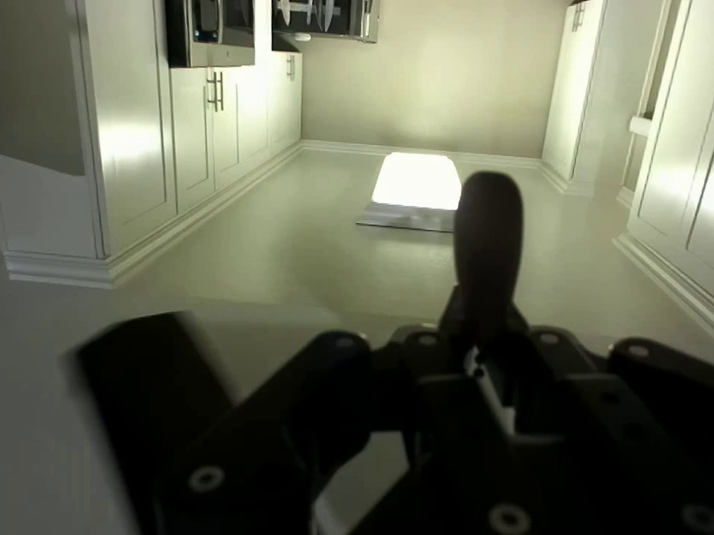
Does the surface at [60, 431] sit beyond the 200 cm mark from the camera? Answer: No
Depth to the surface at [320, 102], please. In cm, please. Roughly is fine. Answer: The surface at [320, 102] sits about 422 cm away.
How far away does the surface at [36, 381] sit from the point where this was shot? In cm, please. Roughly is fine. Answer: Looks like 117 cm.
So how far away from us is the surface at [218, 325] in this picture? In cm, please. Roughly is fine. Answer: Close to 146 cm.
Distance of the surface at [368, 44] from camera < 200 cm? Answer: No
